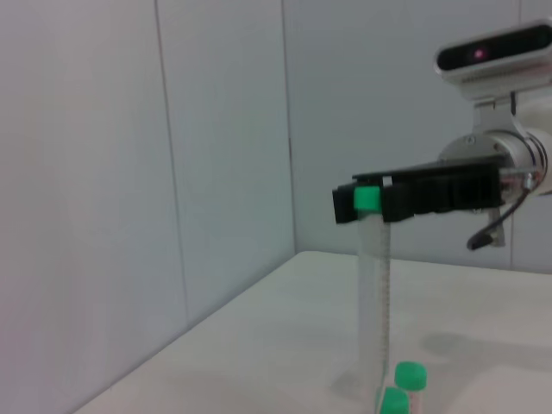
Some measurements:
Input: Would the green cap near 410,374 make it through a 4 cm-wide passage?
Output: Yes
